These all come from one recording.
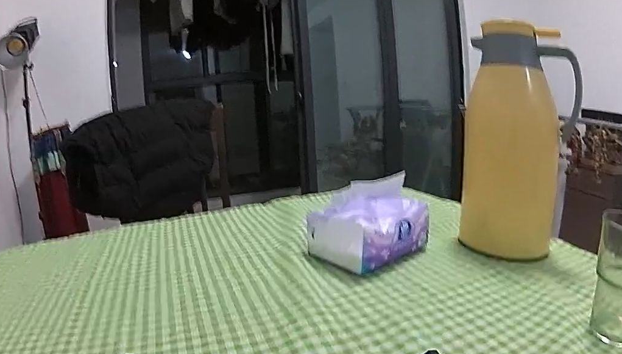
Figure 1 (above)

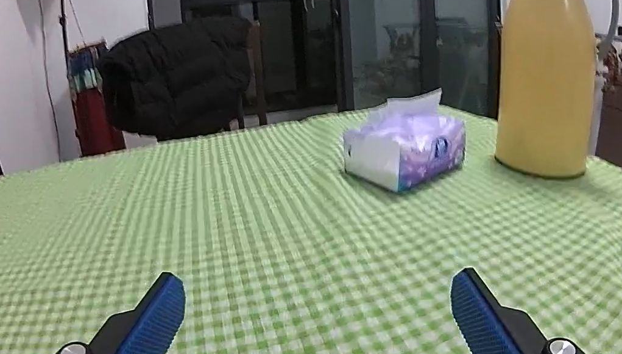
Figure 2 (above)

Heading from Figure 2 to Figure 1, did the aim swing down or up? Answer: up
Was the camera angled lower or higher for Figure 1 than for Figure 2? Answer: higher
